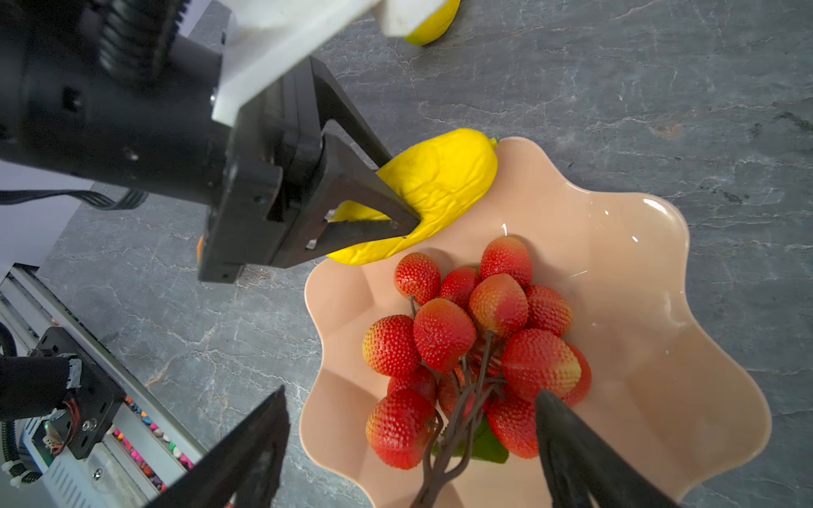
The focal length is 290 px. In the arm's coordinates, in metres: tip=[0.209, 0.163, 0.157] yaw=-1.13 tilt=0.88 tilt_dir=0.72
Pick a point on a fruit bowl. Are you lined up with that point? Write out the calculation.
Fruit bowl: at (676, 406)
Where the gripper would land if lowered straight down: (450, 387)
Error right in the image ≈ 0.114 m
Error up in the image ≈ -0.009 m
Image right, in the arm's axes = (cos(yaw), sin(yaw)) = (cos(-1.13), sin(-1.13)) = (0.427, -0.904)
Image up, in the arm's axes = (-sin(yaw), cos(yaw)) = (0.904, 0.427)
Move = error right × image right + error up × image up = 0.114 × (0.427, -0.904) + (-0.009) × (0.904, 0.427) = (0.041, -0.107) m
Goal = tip + move = (0.209, 0.163) + (0.041, -0.107) = (0.250, 0.056) m
Distance to move = √(0.041² + (-0.107)²) = 0.115 m
Lined up (within 0.02 m)? 0.115 ≥ 0.02, so no
